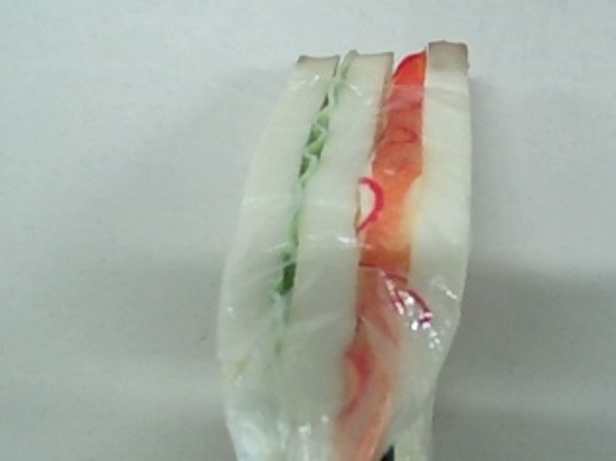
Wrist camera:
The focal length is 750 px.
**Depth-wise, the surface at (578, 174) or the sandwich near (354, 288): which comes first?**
That would be the sandwich near (354, 288).

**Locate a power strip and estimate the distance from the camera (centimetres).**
I can't find the power strip in this picture.

